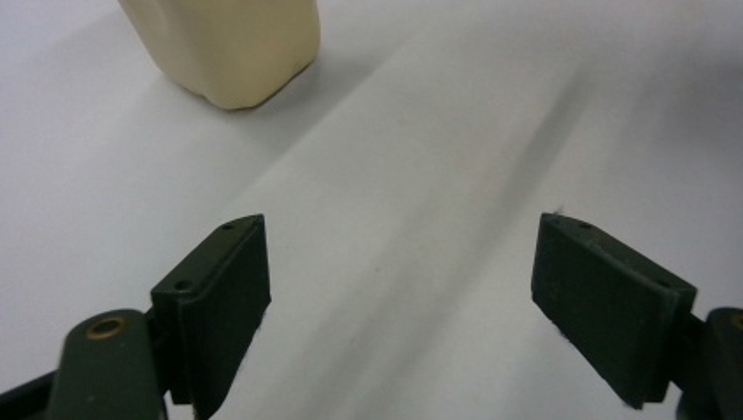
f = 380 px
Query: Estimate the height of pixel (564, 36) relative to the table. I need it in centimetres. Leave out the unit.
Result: 0.0
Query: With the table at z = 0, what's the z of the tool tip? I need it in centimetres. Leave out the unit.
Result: 6.7
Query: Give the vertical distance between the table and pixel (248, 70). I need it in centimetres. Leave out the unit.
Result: 3.4
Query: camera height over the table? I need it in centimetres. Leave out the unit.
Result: 16.9
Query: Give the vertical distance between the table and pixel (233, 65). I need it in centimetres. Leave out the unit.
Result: 4.0
